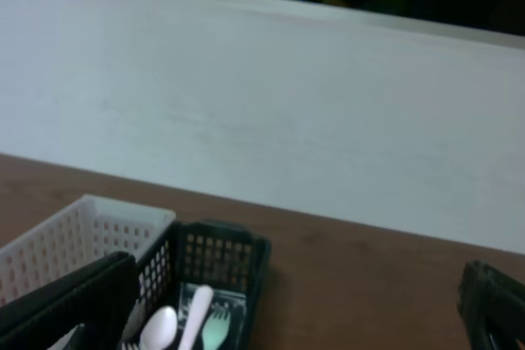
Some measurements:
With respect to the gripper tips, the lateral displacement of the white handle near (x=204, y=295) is 0.11 m left.
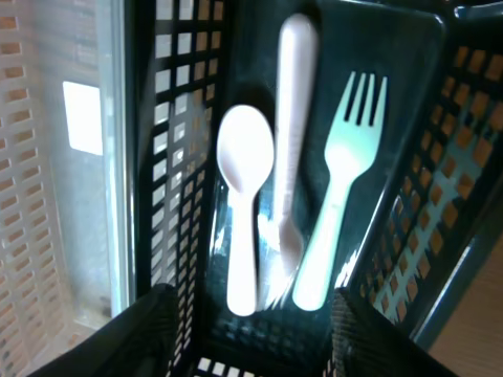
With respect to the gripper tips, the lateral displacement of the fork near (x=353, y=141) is 0.05 m right.
